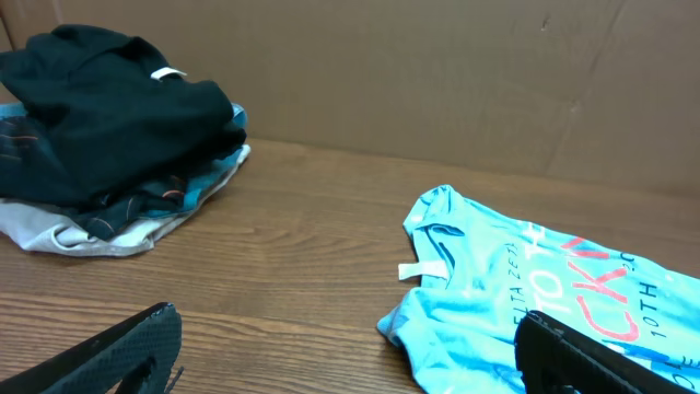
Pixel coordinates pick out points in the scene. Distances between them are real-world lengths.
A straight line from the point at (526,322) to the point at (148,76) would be 44.7 cm long.
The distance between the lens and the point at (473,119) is 58.7 cm.
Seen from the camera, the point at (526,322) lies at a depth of 9.2 cm.
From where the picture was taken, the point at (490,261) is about 39.4 cm away.
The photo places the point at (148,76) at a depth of 39.9 cm.
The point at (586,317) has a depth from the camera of 34.2 cm.
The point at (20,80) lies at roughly 34.4 cm from the camera.
